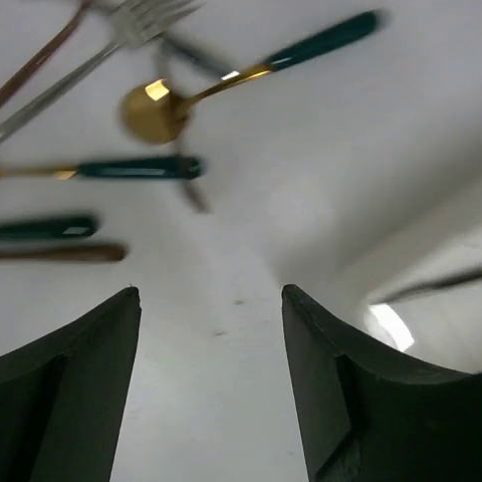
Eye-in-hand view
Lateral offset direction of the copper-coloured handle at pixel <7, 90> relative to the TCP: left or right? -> Confirmed: left.
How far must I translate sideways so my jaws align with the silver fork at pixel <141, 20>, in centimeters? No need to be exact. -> Maybe 5 cm left.
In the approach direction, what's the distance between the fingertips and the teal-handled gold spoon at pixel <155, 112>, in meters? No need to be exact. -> Around 0.15 m to go.
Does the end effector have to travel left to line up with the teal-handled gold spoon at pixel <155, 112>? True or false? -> True
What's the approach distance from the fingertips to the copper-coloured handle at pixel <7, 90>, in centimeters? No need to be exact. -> Approximately 16 cm.
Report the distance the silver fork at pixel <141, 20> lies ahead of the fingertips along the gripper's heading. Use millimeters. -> 194 mm more.
